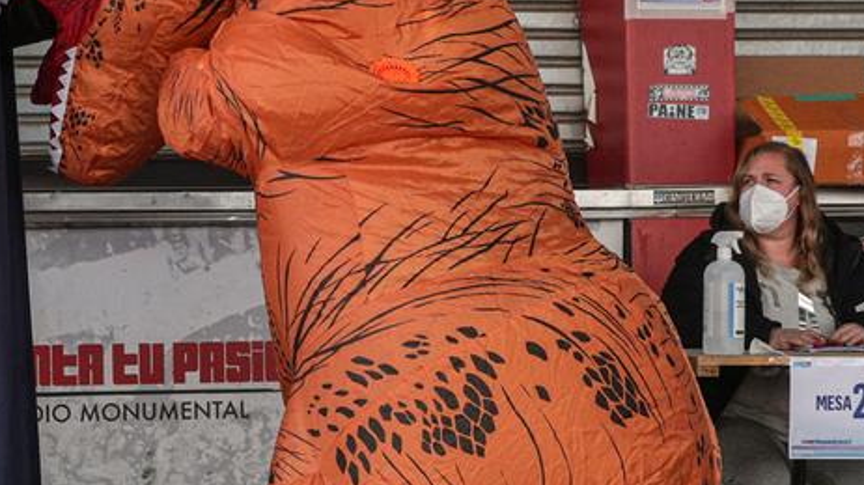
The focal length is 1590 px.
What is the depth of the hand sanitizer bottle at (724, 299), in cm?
504.3
